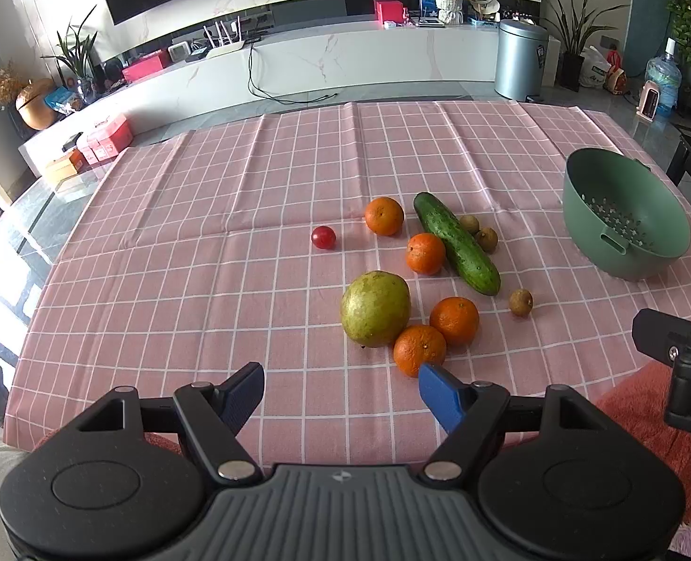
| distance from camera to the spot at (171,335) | 361 mm |
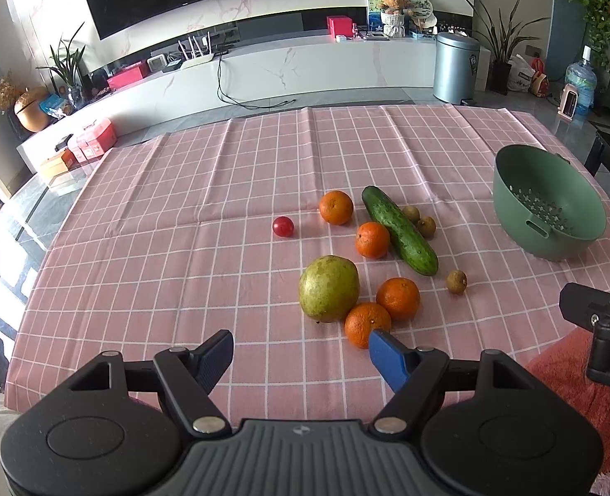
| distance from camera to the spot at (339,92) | 1645 mm |
